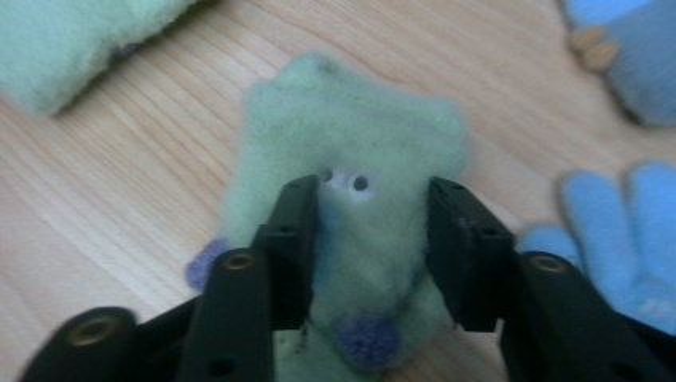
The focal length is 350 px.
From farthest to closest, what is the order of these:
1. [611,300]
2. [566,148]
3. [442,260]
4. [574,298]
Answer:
[566,148], [611,300], [442,260], [574,298]

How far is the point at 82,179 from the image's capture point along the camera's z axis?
12.1cm

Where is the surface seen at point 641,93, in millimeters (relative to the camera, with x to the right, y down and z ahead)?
(105, -34, 119)

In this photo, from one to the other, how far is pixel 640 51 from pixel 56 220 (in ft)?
0.696

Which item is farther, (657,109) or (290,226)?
(657,109)

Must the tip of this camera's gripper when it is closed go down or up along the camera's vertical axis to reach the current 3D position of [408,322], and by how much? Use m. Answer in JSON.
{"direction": "down", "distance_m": 0.026}

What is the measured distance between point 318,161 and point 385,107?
2.3 cm

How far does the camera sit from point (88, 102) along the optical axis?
0.130 metres

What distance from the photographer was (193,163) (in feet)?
0.404

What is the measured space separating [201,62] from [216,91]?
0.015m

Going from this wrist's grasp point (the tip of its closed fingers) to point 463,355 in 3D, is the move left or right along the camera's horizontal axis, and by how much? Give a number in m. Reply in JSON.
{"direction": "right", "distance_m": 0.030}

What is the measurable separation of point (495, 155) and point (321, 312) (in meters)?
0.085

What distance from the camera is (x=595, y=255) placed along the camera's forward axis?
0.105 metres

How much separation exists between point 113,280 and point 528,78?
0.166 m

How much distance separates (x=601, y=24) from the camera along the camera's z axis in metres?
0.133

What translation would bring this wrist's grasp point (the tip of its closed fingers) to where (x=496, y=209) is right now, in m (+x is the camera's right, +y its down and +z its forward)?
(0.046, 0.000, 0.007)

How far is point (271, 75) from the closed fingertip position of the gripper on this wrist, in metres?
0.065

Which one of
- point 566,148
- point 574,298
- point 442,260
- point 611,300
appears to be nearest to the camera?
point 574,298

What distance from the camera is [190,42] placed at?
138 millimetres

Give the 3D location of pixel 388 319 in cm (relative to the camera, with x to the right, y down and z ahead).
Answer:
(1.2, 3.1, 8.4)

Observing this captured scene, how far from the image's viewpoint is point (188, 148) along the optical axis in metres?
0.125

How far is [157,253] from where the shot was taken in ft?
0.372

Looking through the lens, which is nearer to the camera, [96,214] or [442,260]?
[442,260]

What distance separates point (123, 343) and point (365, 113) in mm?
69

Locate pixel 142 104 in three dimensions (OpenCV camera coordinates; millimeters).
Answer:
(-73, -33, 130)

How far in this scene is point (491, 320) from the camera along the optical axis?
72 millimetres
